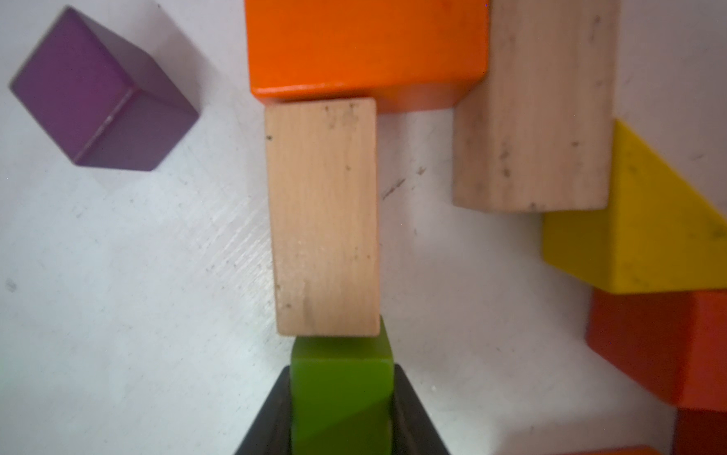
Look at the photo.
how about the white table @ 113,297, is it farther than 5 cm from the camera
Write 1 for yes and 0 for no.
1
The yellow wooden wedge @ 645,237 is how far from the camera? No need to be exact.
Looking through the camera, the yellow wooden wedge @ 645,237 is about 7 cm away.
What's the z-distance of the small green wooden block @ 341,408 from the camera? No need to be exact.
In camera coordinates, the small green wooden block @ 341,408 has a depth of 8 cm.
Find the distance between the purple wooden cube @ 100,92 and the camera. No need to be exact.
The picture puts the purple wooden cube @ 100,92 at a depth of 7 cm.
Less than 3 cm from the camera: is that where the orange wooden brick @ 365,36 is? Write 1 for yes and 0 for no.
0
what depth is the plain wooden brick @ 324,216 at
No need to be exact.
The plain wooden brick @ 324,216 appears at a camera distance of 7 cm.
